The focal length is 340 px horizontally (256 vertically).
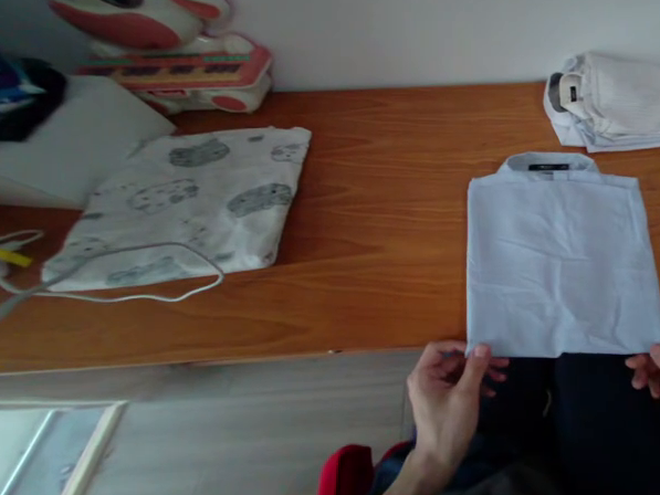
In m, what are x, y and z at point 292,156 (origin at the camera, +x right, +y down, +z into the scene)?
(-0.057, -0.186, 0.597)

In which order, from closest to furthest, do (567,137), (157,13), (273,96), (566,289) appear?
(566,289) → (567,137) → (157,13) → (273,96)

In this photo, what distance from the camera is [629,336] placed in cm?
28.8

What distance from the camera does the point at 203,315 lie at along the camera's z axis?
1.766ft

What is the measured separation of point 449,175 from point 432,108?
0.664ft

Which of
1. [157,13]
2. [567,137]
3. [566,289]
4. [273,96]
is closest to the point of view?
[566,289]

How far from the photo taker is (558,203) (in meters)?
0.381

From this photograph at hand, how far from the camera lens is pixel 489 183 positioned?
43.9 cm

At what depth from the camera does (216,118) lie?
2.452ft

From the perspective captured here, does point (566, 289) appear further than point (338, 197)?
No

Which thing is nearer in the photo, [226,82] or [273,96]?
[226,82]

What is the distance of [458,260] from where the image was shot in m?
0.430

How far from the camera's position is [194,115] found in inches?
30.15

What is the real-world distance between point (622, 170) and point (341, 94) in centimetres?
54.5

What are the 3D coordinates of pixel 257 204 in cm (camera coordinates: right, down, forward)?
(-9.1, -8.2, 56.6)

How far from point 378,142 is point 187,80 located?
0.312 meters

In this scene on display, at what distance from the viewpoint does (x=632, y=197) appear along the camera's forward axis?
34.2cm

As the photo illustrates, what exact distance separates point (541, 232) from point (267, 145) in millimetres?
467

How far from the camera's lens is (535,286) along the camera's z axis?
1.154 ft

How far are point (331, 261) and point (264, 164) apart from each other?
23.8cm

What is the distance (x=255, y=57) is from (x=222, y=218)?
0.362 metres

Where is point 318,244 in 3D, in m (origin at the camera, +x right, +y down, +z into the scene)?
(-0.013, -0.006, 0.525)
